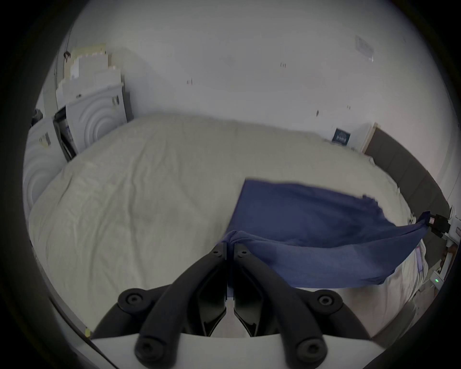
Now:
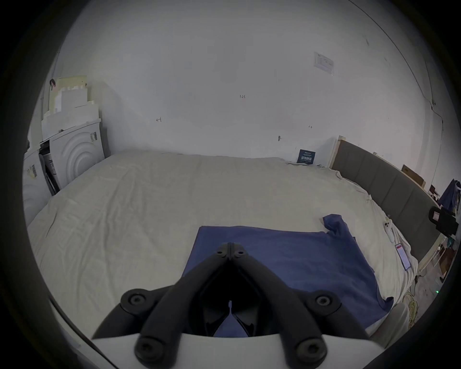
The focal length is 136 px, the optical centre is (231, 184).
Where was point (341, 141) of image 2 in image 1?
[376, 129]
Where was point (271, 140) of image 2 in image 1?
[309, 114]
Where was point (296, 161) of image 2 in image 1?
[331, 140]
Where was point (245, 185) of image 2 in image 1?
[288, 153]
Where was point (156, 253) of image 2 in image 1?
[198, 218]
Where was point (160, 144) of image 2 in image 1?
[190, 108]
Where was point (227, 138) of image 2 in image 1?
[264, 106]
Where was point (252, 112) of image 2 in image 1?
[292, 82]
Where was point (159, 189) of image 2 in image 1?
[196, 149]
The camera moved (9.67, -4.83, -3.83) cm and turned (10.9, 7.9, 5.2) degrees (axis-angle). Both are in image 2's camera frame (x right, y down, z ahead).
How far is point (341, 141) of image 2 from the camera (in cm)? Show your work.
In image 1: (376, 129)
Lens distortion: too large to triangulate
Depth ~ 92.2 cm
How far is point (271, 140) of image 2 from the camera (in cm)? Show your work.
In image 1: (309, 114)
Lens distortion: too large to triangulate
Depth ~ 103.3 cm
